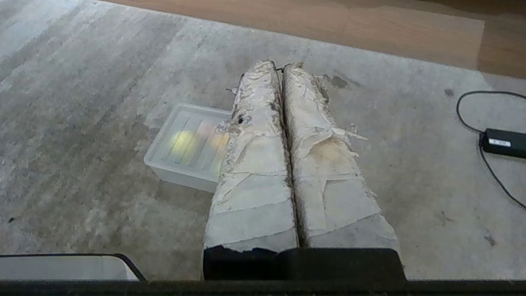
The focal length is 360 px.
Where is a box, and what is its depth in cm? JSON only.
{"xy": [179, 173], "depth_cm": 74.6}
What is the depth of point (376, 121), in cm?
88.0
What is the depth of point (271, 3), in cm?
127.3
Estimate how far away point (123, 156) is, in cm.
87.9
